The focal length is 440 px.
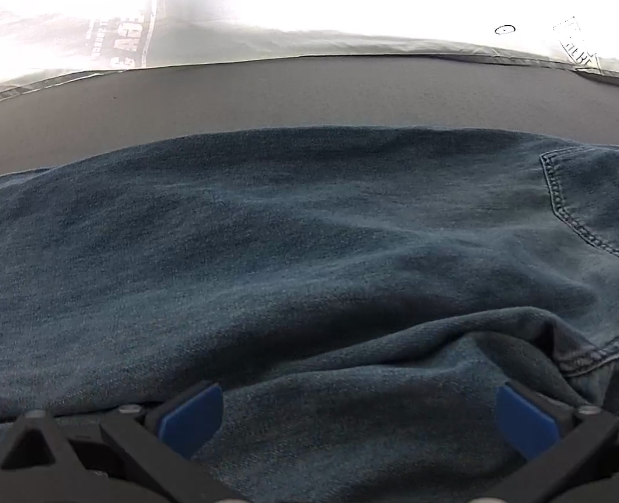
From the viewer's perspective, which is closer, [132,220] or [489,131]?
[132,220]

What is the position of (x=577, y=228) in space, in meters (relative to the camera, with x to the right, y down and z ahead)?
(0.196, -0.020, 0.277)

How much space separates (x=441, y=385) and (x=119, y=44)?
0.486m

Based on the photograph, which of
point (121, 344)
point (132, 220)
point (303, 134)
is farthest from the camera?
point (303, 134)

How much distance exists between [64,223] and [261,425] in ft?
0.665

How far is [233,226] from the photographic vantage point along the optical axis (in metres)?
0.252

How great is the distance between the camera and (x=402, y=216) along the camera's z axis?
277 mm

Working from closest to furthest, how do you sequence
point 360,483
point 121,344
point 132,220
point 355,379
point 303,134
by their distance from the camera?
point 360,483
point 355,379
point 121,344
point 132,220
point 303,134

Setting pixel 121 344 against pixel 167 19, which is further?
pixel 167 19

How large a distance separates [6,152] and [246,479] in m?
0.405

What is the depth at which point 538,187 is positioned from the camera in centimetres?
30.2

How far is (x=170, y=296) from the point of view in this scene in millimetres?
225

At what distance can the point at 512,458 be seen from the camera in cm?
15.6

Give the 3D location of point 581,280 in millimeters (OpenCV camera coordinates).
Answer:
(166, 16, 230)

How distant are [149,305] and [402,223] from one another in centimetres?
15.9

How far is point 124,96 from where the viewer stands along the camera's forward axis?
416 millimetres

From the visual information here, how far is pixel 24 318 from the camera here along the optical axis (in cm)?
22.8

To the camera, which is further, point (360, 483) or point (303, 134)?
point (303, 134)

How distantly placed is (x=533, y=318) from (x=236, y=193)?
190mm

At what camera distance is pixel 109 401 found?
0.611 ft

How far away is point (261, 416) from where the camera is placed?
0.569ft

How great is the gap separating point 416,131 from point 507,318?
19.1cm

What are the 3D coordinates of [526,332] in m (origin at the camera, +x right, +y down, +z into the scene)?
(0.097, 0.036, 0.176)
